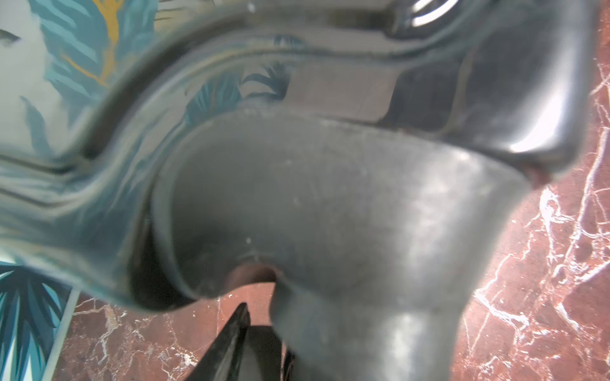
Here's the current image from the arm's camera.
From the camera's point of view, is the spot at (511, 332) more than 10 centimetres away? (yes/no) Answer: Yes
